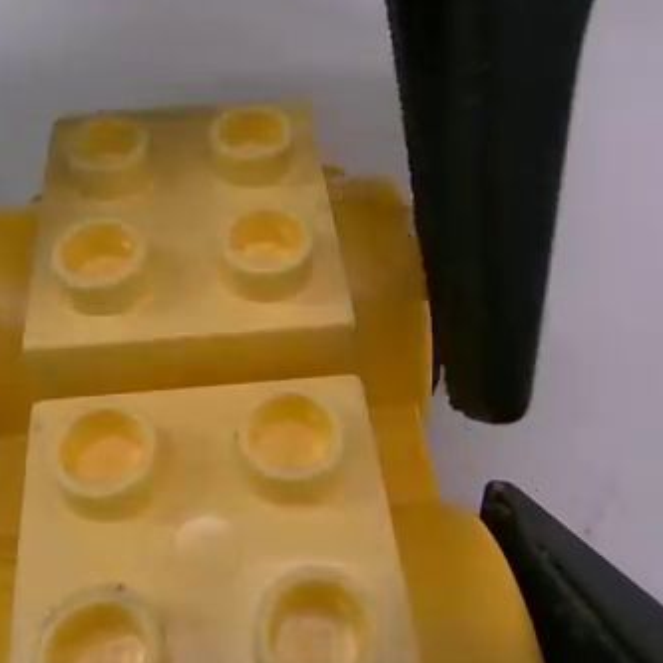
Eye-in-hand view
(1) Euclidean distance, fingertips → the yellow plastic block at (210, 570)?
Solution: About 3.4 centimeters straight-line.
